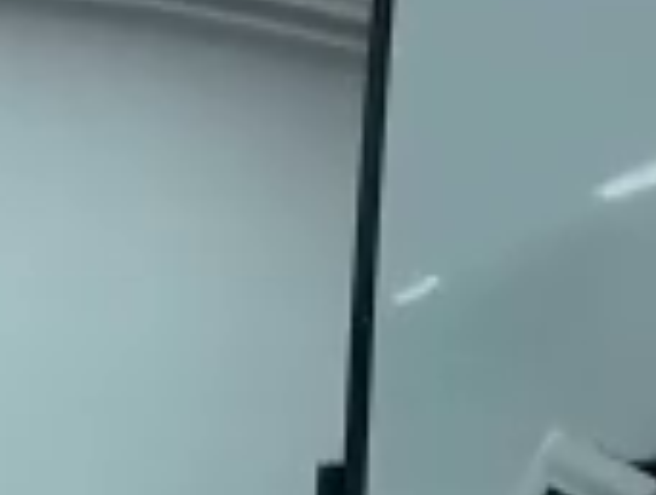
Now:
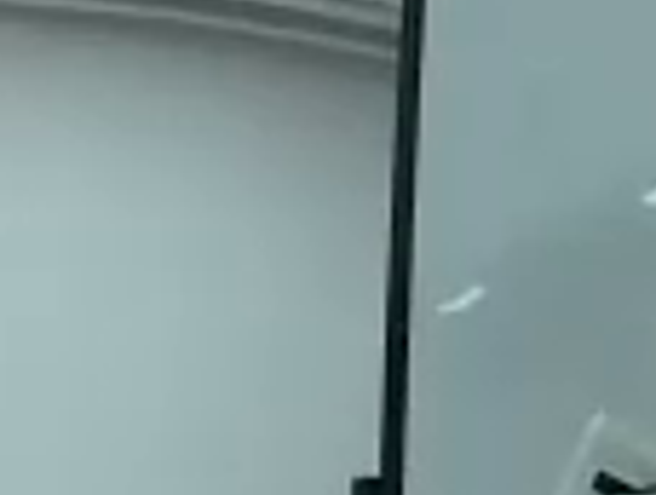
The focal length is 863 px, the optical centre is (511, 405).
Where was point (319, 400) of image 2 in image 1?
[280, 388]
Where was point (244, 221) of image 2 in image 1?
[203, 209]
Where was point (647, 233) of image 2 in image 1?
[606, 231]
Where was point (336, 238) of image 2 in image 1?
[295, 228]
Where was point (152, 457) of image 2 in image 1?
[109, 445]
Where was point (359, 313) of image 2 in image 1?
[317, 303]
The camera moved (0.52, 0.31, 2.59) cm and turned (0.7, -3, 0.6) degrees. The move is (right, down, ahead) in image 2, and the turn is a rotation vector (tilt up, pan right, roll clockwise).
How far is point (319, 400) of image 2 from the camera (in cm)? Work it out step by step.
Same point in image 1: (280, 388)
Lens distortion: small
Without the rotation = (280, 388) rotated by (-0.7, 3, -0.6) degrees = (328, 401)
Parallax in x = 328 - 319 = 9 px, too small to triangulate
Depth by eye ≈ 289.7 cm
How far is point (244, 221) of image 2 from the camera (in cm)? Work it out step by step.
Same point in image 1: (203, 209)
Lens distortion: too large to triangulate
Depth by eye ≈ 280.0 cm
